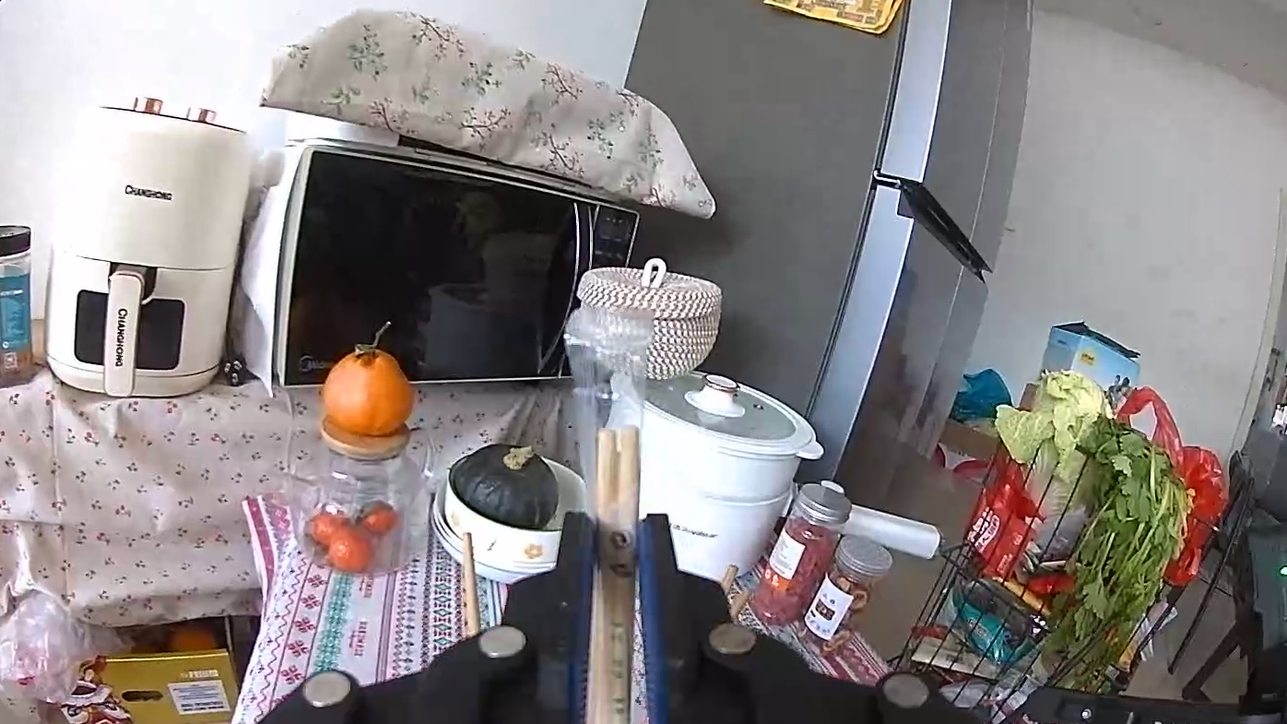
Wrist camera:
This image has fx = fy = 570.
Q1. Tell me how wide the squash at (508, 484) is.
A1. The squash at (508, 484): about 106mm.

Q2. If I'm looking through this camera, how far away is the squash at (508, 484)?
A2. Roughly 512mm from the viewpoint.

